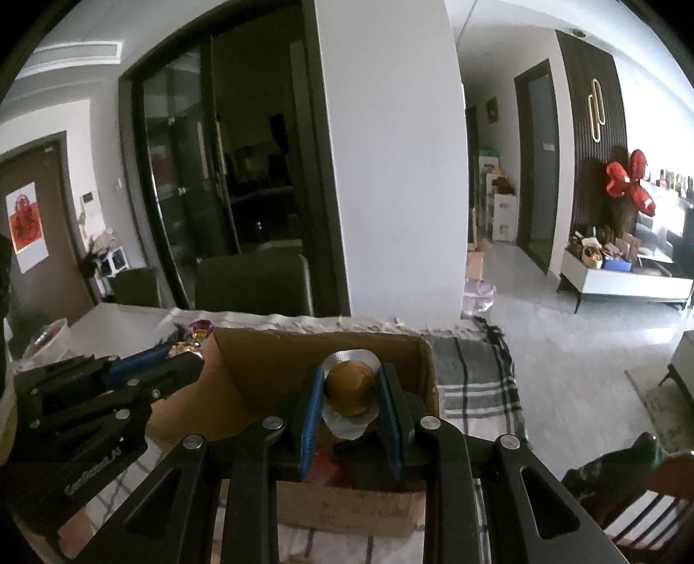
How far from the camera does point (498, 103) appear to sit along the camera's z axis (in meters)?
2.63

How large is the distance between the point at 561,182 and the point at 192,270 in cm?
304.8

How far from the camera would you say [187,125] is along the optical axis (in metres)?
1.25

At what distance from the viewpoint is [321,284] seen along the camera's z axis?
5.116ft

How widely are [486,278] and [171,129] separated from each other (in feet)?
8.84

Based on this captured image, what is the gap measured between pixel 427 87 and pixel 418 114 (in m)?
0.14

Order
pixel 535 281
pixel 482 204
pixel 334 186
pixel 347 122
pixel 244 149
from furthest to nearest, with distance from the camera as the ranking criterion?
pixel 482 204 → pixel 535 281 → pixel 244 149 → pixel 334 186 → pixel 347 122

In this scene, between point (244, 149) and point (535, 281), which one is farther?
point (535, 281)

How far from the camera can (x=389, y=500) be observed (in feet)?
0.34

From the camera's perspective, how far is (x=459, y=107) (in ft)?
2.94

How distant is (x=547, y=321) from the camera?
1.48m

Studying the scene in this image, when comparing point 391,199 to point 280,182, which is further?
point 280,182

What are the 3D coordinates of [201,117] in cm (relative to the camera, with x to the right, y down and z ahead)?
(-86.4, -99.8, 121.0)

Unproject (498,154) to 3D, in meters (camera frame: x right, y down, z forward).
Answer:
(2.102, -1.821, 3.031)

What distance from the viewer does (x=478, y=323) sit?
45.9 centimetres

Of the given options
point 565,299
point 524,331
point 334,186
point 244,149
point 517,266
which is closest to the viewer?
point 334,186

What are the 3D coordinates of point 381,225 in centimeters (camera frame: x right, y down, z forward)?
(15.7, -26.0, 121.0)

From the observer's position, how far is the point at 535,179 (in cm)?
227.2

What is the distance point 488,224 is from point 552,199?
3.565 ft

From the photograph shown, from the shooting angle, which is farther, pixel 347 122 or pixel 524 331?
pixel 524 331

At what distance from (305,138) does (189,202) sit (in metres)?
0.88

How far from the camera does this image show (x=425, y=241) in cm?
120.5

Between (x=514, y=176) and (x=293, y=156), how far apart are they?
109.18 inches
